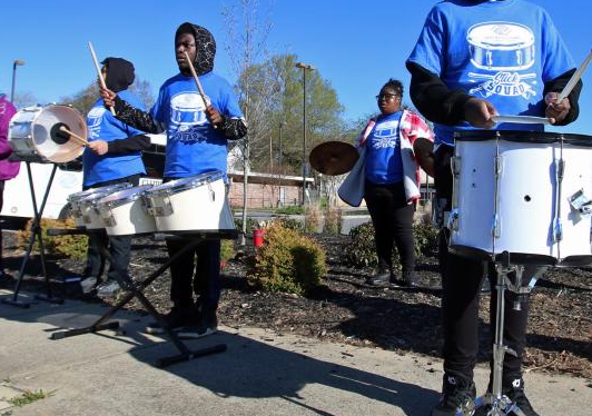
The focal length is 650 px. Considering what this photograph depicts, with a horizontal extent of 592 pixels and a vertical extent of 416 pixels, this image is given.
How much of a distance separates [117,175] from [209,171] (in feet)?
6.49

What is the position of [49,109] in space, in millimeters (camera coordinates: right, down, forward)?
(-1961, -796, 5279)

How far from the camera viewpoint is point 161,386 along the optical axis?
336cm

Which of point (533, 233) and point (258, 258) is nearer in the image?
point (533, 233)

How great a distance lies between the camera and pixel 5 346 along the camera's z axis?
4.30 meters

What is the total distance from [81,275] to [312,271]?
2.99 m

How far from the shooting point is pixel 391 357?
3817mm

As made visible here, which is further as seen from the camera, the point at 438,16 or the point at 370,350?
the point at 370,350

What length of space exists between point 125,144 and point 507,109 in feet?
12.4

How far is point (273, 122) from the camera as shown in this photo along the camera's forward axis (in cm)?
1796

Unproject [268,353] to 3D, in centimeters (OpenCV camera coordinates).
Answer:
(-15, 85, 393)

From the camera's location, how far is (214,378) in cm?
345

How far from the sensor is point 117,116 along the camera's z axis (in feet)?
16.8

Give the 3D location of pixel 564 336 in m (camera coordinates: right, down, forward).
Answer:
(1.75, 0.83, 4.18)

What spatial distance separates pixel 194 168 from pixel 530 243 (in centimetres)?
284

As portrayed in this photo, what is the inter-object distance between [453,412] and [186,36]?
3.12 meters

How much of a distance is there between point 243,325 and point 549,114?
300 centimetres

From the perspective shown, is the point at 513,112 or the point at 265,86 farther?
the point at 265,86

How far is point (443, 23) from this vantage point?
2662mm

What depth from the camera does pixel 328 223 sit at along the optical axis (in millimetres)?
13392

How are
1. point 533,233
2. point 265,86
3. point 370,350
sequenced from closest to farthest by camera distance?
point 533,233, point 370,350, point 265,86

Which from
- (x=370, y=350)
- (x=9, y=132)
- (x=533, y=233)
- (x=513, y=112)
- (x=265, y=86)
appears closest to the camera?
(x=533, y=233)

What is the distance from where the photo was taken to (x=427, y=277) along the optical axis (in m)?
6.79
